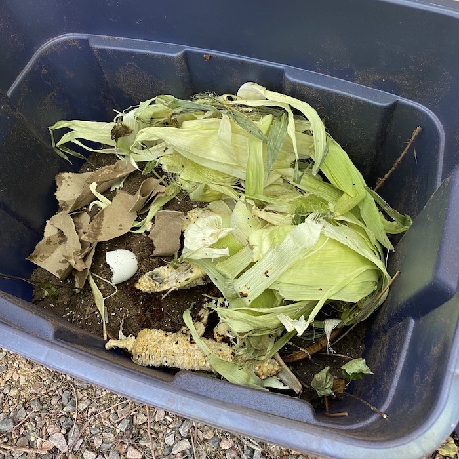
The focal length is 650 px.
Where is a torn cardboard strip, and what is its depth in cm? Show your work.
Location: (82, 181)
Endpoints: (57, 198), (132, 165)
Size in the image = sqrt((132 - 57)**2 + (198 - 165)**2) = 82 px
True size ~ 10.7 cm
Depth = focal length * true size / size in the image = 650 * 10.7 / 82 = 84.8 cm
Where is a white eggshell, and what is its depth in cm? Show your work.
Location: (121, 265)
Endpoints: (117, 249), (126, 280)
Size in the image = sqrt((126 - 117)**2 + (280 - 249)**2) = 32 px
True size ~ 3.8 cm
Depth = focal length * true size / size in the image = 650 * 3.8 / 32 = 77.2 cm
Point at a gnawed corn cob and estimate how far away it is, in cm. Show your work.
Location: (181, 352)
Endpoints: (107, 341), (279, 368)
Size in the image = sqrt((279 - 107)**2 + (368 - 341)**2) = 174 px
True size ~ 18.8 cm
Depth = focal length * true size / size in the image = 650 * 18.8 / 174 = 70.2 cm
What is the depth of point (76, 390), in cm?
80.9
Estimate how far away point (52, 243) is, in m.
0.807
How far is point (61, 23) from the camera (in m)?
0.790
